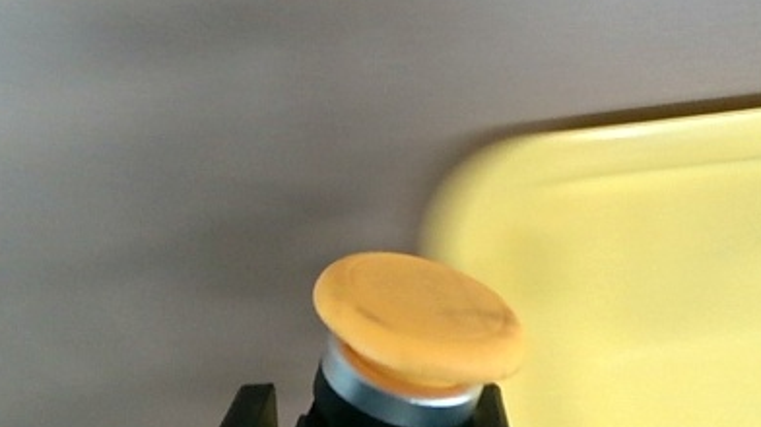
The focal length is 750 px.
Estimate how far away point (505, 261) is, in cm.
25.0
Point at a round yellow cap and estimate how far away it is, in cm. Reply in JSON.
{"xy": [428, 325], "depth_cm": 13.1}
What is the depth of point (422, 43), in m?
0.232
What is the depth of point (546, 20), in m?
0.228
